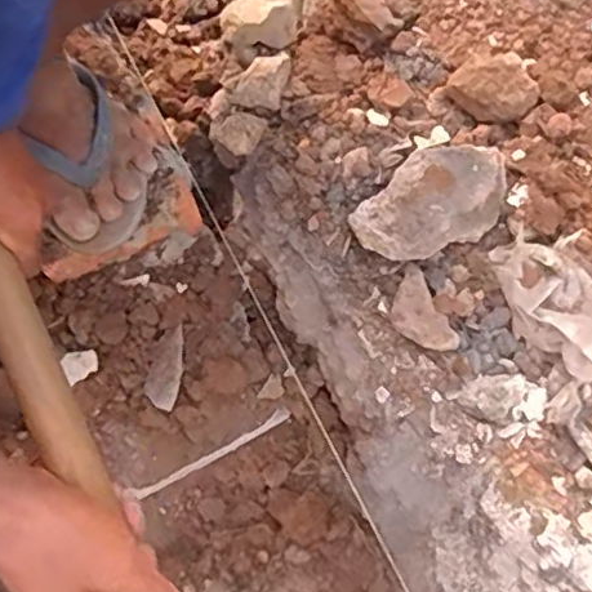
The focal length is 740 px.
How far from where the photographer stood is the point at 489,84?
25.52 inches

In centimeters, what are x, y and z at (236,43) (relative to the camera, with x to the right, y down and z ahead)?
(-5.9, -25.0, 72.0)

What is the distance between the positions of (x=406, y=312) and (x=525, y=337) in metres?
0.10

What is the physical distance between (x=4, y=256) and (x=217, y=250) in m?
0.30

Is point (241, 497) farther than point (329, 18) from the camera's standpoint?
Yes

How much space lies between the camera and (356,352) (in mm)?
682

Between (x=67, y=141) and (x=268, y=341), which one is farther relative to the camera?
(x=268, y=341)

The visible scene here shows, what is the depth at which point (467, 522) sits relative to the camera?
665 millimetres

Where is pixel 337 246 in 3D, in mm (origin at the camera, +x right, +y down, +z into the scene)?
(37, -45, 669)

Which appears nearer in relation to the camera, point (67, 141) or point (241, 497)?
point (67, 141)

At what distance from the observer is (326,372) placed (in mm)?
739

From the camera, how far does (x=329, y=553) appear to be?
781 mm

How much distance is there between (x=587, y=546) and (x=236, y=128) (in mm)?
476

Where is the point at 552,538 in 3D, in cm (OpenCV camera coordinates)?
(20.5, 19.2, 60.5)

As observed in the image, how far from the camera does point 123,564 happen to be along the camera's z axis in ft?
1.42

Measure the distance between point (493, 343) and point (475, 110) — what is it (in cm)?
21.1

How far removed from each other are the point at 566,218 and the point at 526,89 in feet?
0.40

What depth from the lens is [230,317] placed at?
2.515 feet

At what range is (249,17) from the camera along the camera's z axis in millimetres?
721

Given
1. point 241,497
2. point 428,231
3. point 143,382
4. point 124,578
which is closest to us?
point 124,578

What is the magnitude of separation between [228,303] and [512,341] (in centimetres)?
28.5

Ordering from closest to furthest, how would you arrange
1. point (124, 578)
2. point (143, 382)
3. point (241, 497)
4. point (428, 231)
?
point (124, 578) < point (428, 231) < point (143, 382) < point (241, 497)

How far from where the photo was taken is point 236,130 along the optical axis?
0.71 meters
